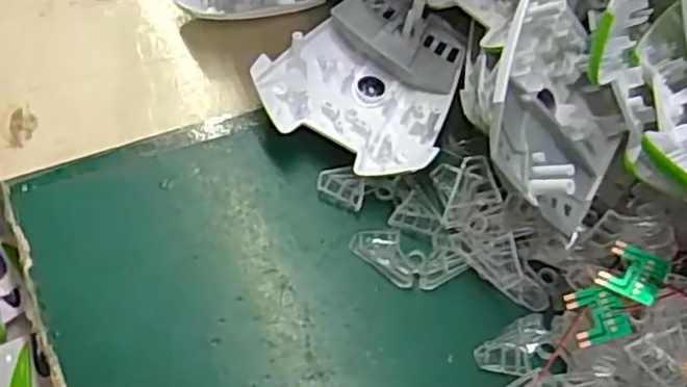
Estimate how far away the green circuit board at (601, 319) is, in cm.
32.4
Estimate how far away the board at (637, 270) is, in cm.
32.5
